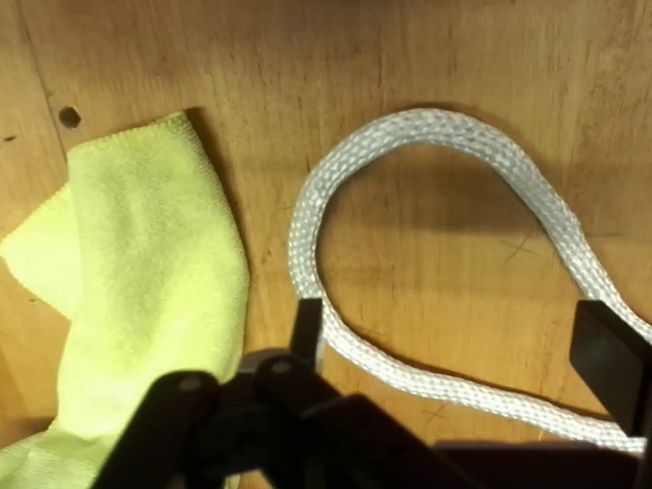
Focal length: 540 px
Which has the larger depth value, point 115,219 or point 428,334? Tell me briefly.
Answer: I think point 428,334.
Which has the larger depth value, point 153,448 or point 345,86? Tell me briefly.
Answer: I think point 345,86.
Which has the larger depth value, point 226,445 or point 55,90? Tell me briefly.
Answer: I think point 55,90.
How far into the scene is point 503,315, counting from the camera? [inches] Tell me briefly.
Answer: 10.5 in.
